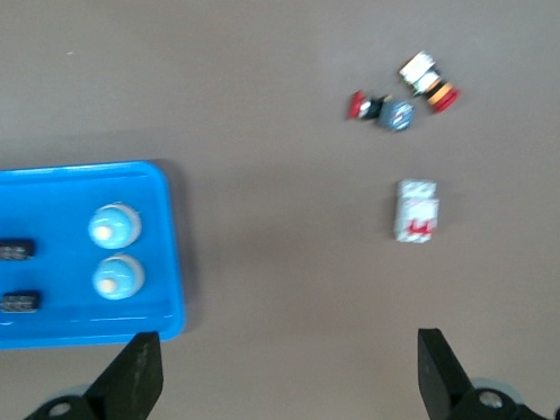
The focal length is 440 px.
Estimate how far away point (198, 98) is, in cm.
59.9
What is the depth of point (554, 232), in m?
0.606
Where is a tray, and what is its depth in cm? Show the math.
Position in the image: (43, 205)
Opposite edges: (60, 166), (73, 344)
Size in the image = sqrt((73 - 60)**2 + (344 - 166)**2) = 178 px
Actual size ~ 26.3 cm
Distance from the camera = focal length * actual size / size in the image = 440 * 26.3 / 178 = 65.0 cm
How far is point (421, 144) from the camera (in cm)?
59.5
